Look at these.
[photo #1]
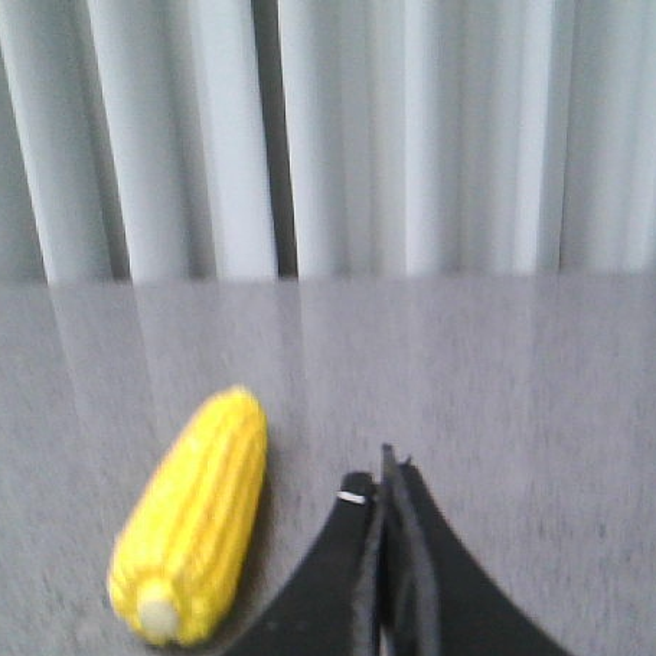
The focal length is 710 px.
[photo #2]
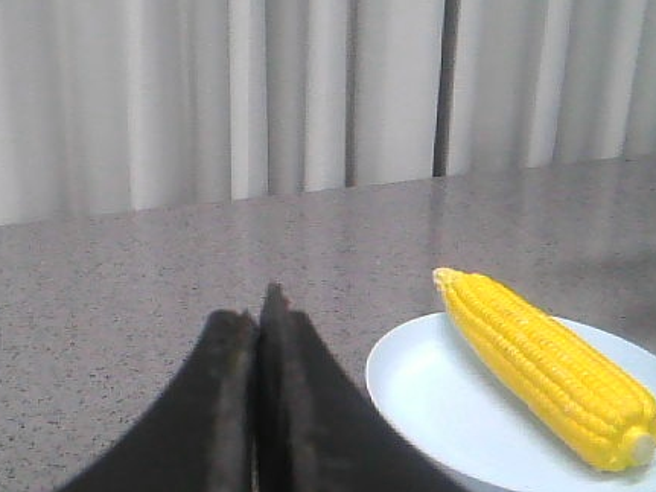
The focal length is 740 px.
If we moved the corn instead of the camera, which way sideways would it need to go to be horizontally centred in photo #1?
right

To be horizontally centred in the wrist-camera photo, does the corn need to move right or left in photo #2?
left

